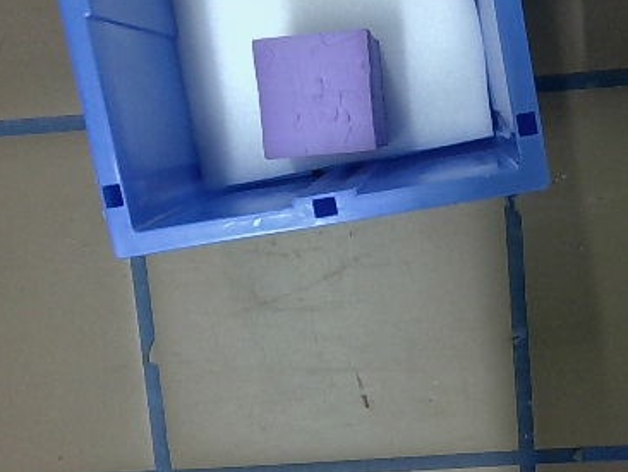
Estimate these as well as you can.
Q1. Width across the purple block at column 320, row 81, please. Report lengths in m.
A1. 0.06

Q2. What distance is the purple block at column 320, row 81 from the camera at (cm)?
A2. 40

